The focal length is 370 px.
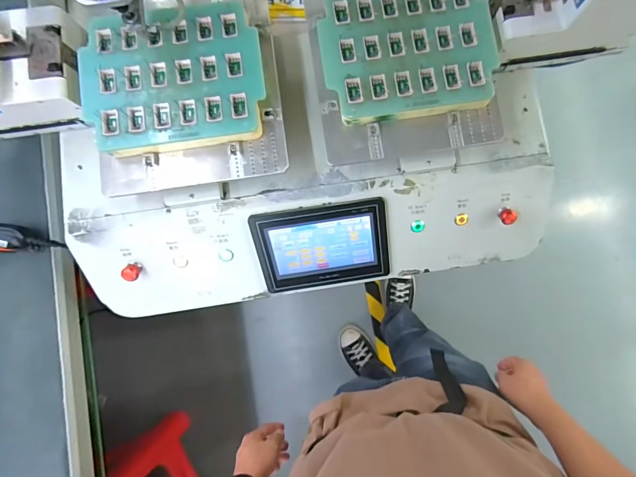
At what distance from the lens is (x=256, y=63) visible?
48.4 centimetres

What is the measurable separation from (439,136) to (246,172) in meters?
0.265

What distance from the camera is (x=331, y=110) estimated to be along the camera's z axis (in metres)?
0.495

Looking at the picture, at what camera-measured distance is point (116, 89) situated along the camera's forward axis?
1.628 ft

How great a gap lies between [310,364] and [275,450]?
802 mm

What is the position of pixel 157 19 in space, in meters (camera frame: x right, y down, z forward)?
(-0.202, -0.281, 0.489)

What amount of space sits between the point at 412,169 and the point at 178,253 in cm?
37.7

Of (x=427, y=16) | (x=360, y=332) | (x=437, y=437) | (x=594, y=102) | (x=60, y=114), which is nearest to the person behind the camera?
(x=437, y=437)

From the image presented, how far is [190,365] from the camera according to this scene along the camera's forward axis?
1.351m

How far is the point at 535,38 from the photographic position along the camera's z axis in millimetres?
457

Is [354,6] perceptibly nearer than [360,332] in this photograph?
Yes

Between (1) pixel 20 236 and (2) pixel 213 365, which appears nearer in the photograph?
(1) pixel 20 236

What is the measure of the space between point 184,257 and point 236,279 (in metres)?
0.084

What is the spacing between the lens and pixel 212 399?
1.346m

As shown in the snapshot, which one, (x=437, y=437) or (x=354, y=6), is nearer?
(x=437, y=437)

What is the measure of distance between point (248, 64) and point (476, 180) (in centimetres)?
35.9

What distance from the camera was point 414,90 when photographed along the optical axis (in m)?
0.463

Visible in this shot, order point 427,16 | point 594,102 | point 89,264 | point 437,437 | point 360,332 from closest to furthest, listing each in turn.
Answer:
point 437,437 < point 427,16 < point 89,264 < point 360,332 < point 594,102

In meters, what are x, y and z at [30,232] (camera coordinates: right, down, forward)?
(-0.451, -0.011, 0.642)

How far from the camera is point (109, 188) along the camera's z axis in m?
0.516

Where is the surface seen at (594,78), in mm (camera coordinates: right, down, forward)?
(1466, -851, 1804)

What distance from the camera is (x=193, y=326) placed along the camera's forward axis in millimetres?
1355

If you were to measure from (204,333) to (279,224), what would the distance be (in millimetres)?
934
